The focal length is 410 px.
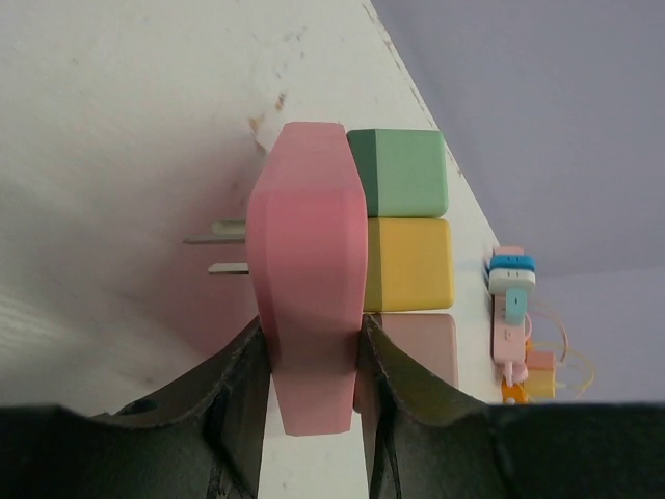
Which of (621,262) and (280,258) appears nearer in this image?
(280,258)

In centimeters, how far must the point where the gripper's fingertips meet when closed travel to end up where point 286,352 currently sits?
2.4

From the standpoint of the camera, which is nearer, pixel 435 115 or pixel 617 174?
pixel 435 115

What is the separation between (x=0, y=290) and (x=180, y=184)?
7.9 centimetres

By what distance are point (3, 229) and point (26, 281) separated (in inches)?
0.68

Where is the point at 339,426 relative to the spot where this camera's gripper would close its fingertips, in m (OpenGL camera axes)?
(0.008, -0.046, -0.014)

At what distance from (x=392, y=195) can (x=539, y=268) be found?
0.851m

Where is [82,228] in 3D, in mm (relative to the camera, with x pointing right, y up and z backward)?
(-91, 9, -143)

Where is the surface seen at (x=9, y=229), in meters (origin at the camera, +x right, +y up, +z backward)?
(-0.103, 0.007, -0.125)

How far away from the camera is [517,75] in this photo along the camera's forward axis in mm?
479

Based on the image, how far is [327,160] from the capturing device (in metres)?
0.131

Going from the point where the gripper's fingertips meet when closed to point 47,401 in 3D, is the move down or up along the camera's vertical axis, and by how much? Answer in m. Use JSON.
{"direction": "down", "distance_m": 0.023}

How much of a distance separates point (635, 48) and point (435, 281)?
447 mm

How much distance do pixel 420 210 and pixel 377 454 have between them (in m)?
0.113

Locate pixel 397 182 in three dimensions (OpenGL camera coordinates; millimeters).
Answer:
(25, 31, -178)

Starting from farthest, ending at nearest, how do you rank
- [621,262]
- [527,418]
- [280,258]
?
[621,262]
[280,258]
[527,418]

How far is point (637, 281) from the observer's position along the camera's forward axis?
2.784 feet

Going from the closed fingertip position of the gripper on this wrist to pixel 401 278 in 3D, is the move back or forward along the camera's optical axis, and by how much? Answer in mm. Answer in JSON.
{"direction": "forward", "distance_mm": 23}

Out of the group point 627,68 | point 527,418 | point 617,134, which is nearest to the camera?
point 527,418

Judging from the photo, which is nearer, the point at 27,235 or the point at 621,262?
the point at 27,235

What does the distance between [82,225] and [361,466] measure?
0.752ft

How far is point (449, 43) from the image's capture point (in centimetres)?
45.6

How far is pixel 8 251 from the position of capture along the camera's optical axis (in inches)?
4.87

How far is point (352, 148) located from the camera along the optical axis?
180mm

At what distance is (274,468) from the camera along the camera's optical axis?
207 millimetres

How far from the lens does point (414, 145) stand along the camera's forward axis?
181 millimetres

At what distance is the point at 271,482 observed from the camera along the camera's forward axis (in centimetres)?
20.4
